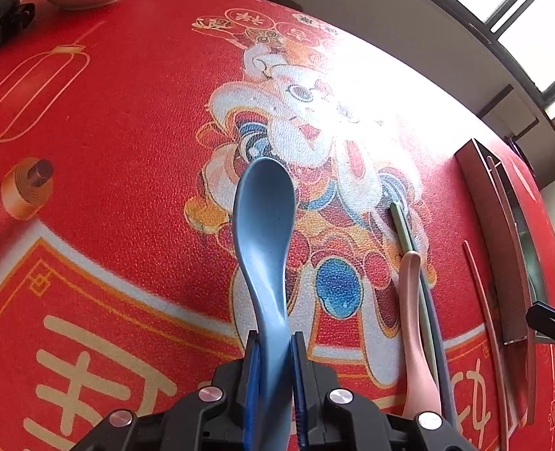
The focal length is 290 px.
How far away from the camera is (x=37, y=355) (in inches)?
3.70

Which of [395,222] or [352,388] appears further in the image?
[395,222]

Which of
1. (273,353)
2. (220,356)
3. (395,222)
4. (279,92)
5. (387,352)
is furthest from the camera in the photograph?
(279,92)

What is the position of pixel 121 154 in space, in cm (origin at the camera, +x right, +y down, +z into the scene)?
(-9.9, -4.9, 16.6)

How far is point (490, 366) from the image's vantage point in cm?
19.6

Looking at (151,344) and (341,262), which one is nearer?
(151,344)

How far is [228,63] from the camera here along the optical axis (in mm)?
257

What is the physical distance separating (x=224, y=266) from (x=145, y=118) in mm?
125

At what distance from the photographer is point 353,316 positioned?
0.553 ft

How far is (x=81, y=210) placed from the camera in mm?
138

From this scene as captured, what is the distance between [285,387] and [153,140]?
0.550 ft

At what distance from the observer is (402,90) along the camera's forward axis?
398mm

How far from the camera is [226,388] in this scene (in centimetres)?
7.9

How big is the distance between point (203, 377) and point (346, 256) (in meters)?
0.116

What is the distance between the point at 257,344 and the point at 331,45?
43.7 cm

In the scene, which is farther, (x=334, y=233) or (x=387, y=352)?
(x=334, y=233)

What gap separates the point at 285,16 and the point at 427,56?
3.405 feet

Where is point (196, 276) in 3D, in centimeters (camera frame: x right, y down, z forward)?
(-4.2, 2.6, 14.6)

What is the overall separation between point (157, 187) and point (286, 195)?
0.076 m

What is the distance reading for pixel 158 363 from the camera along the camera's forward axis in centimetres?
11.8

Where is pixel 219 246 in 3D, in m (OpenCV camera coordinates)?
(-0.032, 0.012, 0.160)

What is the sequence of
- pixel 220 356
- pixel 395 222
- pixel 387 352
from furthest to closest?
pixel 395 222 → pixel 387 352 → pixel 220 356

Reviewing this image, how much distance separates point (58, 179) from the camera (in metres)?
0.141
